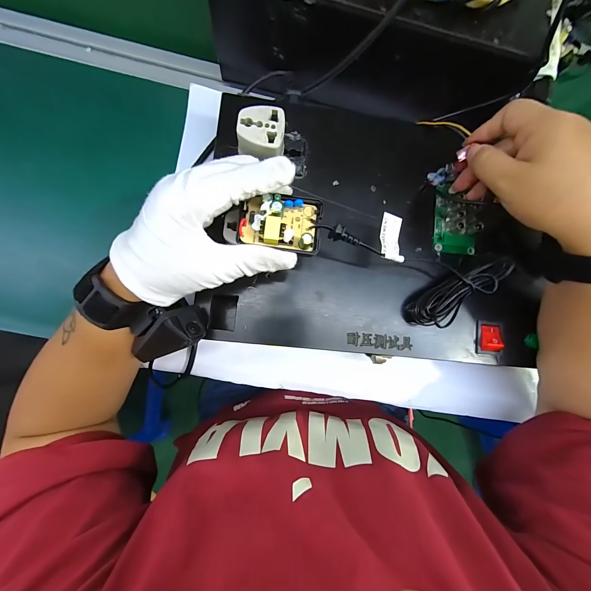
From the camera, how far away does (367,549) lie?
176 mm

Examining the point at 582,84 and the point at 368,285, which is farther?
the point at 582,84

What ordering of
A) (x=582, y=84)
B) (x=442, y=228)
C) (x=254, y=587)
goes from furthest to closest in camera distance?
(x=582, y=84), (x=442, y=228), (x=254, y=587)

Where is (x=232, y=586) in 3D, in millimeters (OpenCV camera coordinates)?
(-36, 164, 159)

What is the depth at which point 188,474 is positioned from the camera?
229 mm

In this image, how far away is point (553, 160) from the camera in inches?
7.12

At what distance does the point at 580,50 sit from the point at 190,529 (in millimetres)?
673

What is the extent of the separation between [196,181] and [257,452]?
21.7cm

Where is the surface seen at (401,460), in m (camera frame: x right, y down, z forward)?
(0.090, 0.140, 0.239)

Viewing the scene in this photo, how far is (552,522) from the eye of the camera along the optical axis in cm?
18.9

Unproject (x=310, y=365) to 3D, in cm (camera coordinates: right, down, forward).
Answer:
(1.6, 7.6, 30.4)

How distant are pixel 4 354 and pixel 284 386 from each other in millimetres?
342

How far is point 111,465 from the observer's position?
0.767 ft

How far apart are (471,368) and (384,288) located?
0.532 ft

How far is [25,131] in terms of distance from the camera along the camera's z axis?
35.2cm

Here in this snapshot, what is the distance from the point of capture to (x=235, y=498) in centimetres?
20.6

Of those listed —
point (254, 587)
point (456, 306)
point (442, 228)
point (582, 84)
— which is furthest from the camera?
point (582, 84)

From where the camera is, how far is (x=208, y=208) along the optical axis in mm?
171

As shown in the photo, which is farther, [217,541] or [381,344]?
[381,344]

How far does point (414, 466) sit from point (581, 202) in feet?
0.74

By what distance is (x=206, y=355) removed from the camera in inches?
11.47

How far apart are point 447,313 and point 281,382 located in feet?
0.58

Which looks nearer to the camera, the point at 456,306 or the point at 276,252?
the point at 276,252
